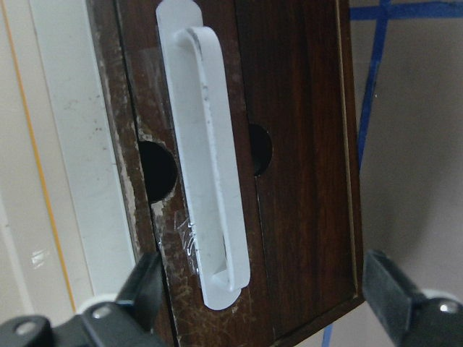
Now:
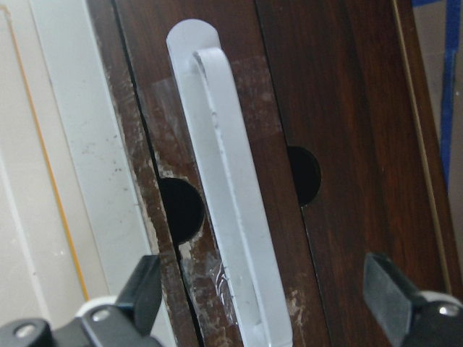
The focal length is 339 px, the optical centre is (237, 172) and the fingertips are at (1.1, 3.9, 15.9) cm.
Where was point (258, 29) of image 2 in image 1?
[234, 15]
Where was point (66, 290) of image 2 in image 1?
[39, 243]
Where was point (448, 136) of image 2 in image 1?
[365, 129]
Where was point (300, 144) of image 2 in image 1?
[259, 123]
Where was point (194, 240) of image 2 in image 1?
[166, 199]
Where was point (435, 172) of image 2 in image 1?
[352, 156]
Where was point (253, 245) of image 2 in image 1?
[227, 203]
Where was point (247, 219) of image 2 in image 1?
[225, 181]
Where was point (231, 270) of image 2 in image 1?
[197, 227]
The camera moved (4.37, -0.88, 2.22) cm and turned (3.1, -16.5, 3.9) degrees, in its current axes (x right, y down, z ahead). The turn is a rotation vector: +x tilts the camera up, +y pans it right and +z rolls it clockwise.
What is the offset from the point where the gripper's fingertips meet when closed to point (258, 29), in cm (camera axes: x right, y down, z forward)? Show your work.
Same point in image 1: (234, 15)
Lens distortion: small
With the camera's turn undone = (234, 15) rotated by (-3.1, 16.5, -3.9) degrees = (323, 29)
Shift in x = 323 - 258 = 65 px
Pixels from centre = 323 - 237 = 86 px
Depth = (focal length * move right - pixels from centre * move ahead) / shift = (339 * 4.37 - 86 * 2.22) / 65 = (1481.43 - 190.92) / 65 = 1290.51 / 65 = 19.9 cm
Right of the camera = (x - centre x) * depth / focal length = (258 - 237) * 19.9 / 339 = 1.2 cm
Down from the camera = (y - centre y) * depth / focal length = (29 - 172) * 19.9 / 339 = -8.4 cm
From the fingertips = (right, down, depth) - fingertips = (1.2, -8.4, 19.9) - (1.1, 3.9, 15.9) = (0.1, -12.3, 4.0) cm
Between the fingers? no
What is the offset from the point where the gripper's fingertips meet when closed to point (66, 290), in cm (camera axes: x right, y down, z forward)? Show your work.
Same point in image 1: (39, 243)
Lens distortion: small
With the camera's turn undone = (39, 243) rotated by (-3.1, 16.5, -3.9) degrees = (157, 262)
Shift in x = 157 - 66 = 91 px
Pixels from centre = 157 - 237 = -80 px
Depth = (focal length * move right - pixels from centre * move ahead) / shift = (339 * 4.37 - (-80) * 2.22) / 91 = (1481.43 - (-177.6)) / 91 = 1659.03 / 91 = 18.2 cm
Right of the camera = (x - centre x) * depth / focal length = (66 - 237) * 18.2 / 339 = -9.2 cm
Down from the camera = (y - centre y) * depth / focal length = (290 - 172) * 18.2 / 339 = 6.3 cm
From the fingertips = (right, down, depth) - fingertips = (-9.2, 6.3, 18.2) - (1.1, 3.9, 15.9) = (-10.3, 2.4, 2.3) cm
Between the fingers? no
